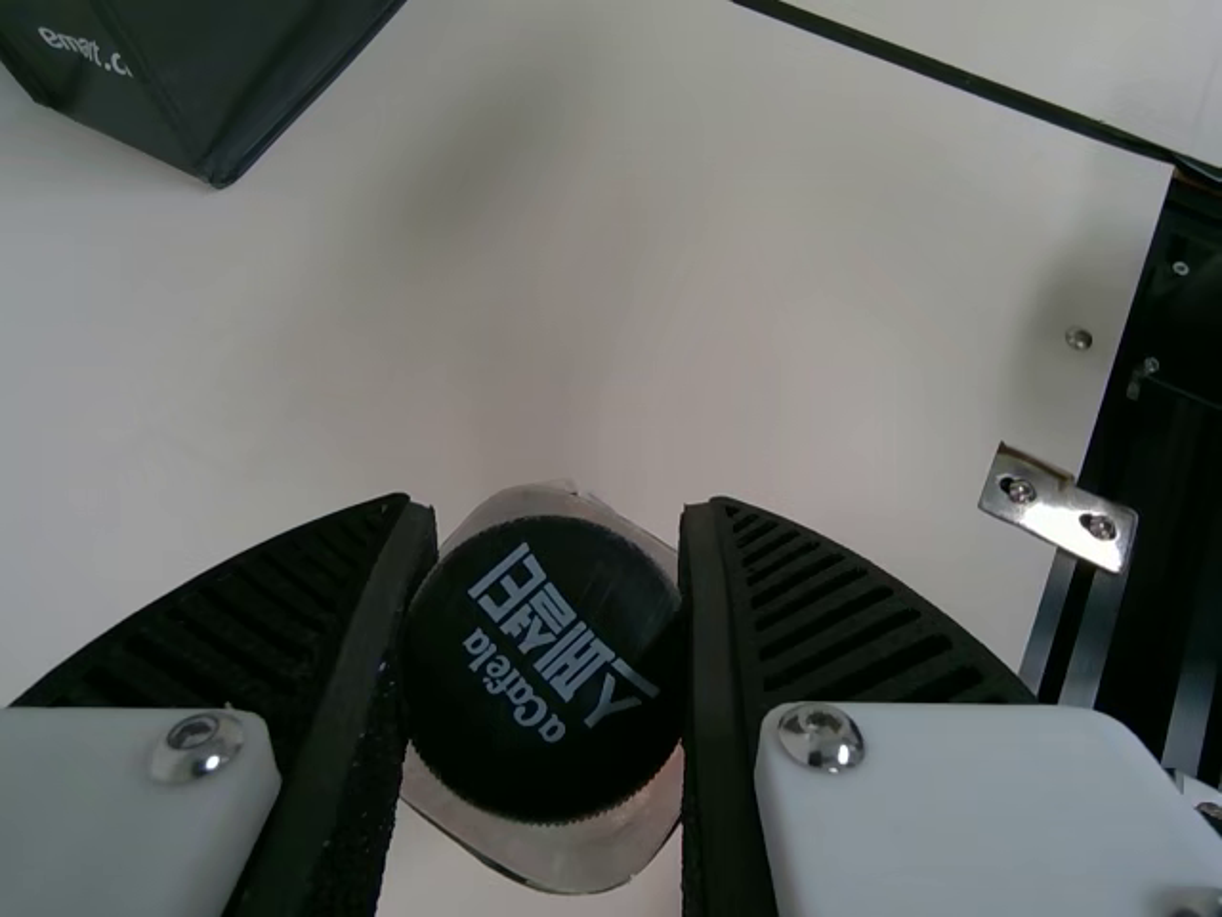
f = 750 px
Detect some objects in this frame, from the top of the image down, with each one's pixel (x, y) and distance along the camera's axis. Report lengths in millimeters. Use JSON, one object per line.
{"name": "black fabric box", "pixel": [203, 90], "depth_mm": 373}
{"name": "metal bracket", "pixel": [1022, 490], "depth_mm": 355}
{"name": "black metal frame", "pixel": [1140, 646], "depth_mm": 330}

